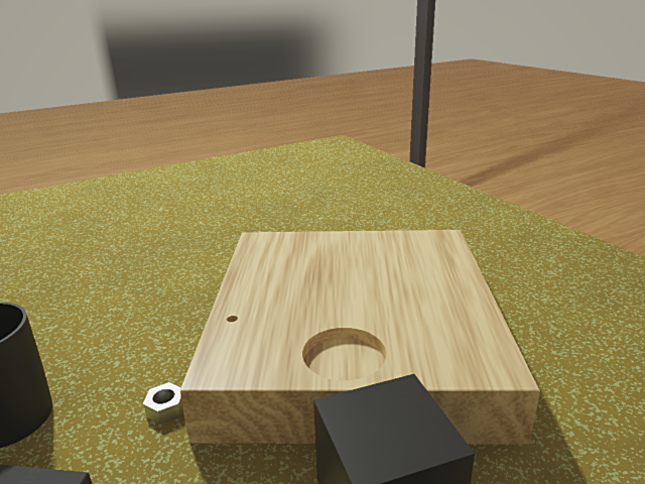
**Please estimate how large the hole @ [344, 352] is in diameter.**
about 5 centimeters

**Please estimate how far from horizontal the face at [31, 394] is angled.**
about 88°

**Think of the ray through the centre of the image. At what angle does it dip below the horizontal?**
about 26°

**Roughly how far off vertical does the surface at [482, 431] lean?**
about 0°

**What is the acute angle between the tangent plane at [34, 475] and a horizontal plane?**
about 0°

